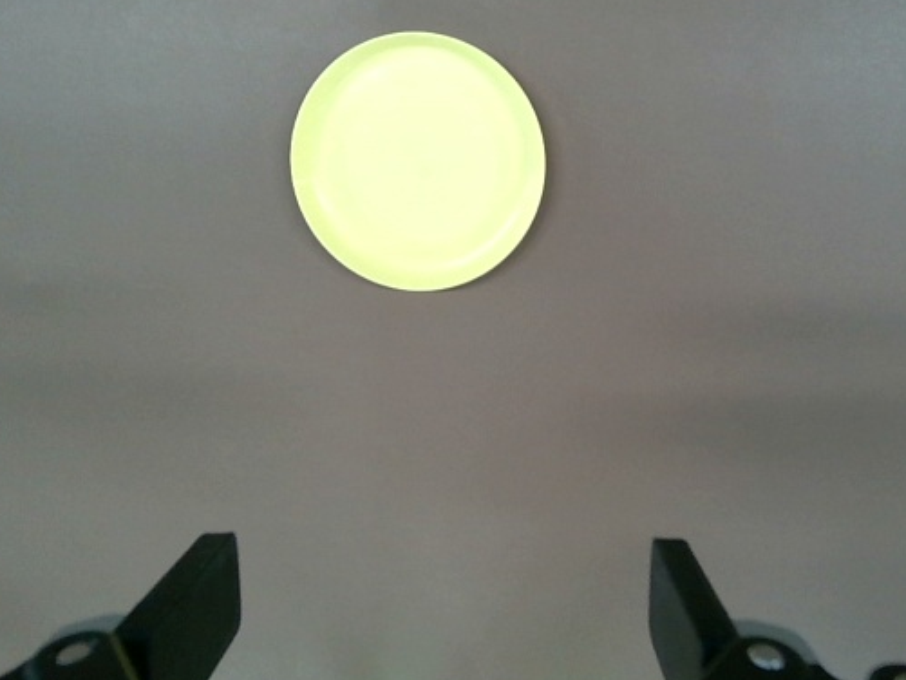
Operator here: in the gripper camera, should I jog up or down to aim at the yellow plate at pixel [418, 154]? Return JSON. Answer: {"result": "up"}
How far is the yellow plate in front of your fingers, counting only the direction they point (millimeters)? Return JSON. Answer: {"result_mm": 365}
Which way, and how far, should the hand shift sideways to be centered on the yellow plate (millimeters)? Return JSON. Count left as positive. Answer: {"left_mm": 44}
